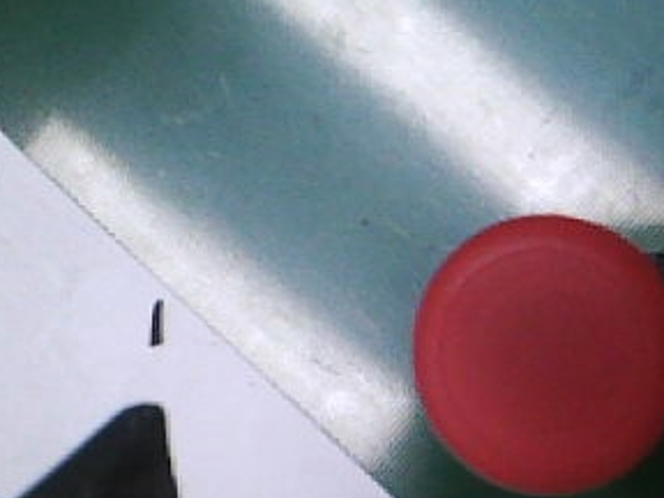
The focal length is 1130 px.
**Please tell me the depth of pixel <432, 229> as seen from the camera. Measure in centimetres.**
21

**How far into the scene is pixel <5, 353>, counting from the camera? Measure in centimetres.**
32

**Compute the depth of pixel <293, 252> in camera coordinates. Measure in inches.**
9

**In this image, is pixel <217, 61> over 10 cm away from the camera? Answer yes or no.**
yes

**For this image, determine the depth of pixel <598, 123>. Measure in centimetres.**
20

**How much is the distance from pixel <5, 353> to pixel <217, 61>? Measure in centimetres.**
13

